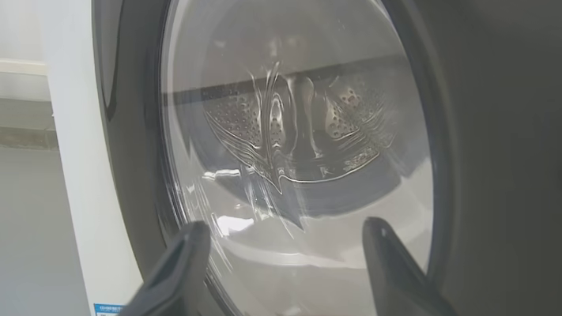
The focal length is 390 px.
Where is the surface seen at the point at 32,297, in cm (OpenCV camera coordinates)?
(-44.7, 25.1, 71.1)

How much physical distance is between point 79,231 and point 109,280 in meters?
0.085

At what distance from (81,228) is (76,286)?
1.022 ft

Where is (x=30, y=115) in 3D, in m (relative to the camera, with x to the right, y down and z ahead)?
(-0.746, -0.126, 1.187)

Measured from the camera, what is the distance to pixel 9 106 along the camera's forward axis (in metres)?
1.224

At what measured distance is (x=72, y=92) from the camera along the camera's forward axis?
42.1cm

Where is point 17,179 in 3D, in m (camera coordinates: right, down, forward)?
(-0.680, 0.056, 1.028)

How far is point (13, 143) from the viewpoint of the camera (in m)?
1.163

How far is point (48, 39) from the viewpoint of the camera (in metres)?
0.395

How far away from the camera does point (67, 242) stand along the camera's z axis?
83.7 cm

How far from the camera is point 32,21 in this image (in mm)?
1058

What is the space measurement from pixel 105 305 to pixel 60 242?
1.157 ft

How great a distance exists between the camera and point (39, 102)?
1.247m

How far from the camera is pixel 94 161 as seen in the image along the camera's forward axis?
0.460 m

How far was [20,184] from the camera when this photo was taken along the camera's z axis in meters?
1.010
